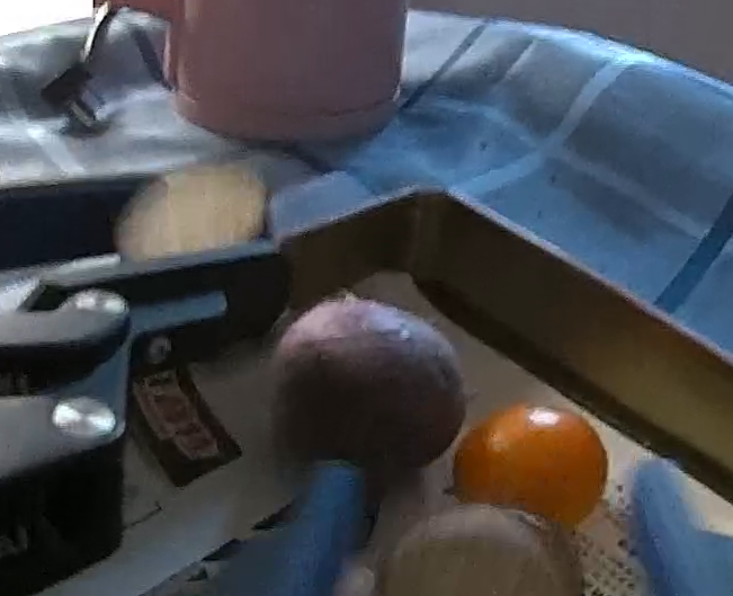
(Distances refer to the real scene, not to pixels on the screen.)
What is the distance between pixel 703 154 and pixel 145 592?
0.319m

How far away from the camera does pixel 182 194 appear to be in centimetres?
13.8

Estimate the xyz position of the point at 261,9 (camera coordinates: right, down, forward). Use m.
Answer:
(-0.057, -0.144, 0.324)

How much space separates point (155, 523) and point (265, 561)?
9.0 cm

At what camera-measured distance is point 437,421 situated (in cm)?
16.3

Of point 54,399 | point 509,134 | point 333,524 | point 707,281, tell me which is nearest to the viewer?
point 54,399

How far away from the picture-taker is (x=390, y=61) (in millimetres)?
369

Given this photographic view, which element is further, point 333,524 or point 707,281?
point 707,281

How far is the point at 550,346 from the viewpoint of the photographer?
22.0 centimetres

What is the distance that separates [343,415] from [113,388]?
8.1cm

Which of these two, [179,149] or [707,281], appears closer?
[707,281]

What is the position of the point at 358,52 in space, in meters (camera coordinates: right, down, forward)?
(-0.007, -0.129, 0.348)

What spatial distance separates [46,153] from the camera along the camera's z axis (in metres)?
0.319

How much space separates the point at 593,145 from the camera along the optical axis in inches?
13.45

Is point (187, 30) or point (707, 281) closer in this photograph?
point (707, 281)

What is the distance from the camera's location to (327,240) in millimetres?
209

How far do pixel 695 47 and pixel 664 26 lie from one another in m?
0.103

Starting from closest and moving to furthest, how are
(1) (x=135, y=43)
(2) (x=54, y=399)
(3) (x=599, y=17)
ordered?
(2) (x=54, y=399)
(1) (x=135, y=43)
(3) (x=599, y=17)

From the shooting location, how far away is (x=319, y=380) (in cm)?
15.9

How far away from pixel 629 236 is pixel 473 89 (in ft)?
0.479

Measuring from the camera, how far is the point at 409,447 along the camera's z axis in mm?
162

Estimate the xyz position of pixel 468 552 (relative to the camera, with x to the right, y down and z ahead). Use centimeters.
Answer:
(2.0, 5.3, 13.4)

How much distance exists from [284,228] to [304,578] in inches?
8.11
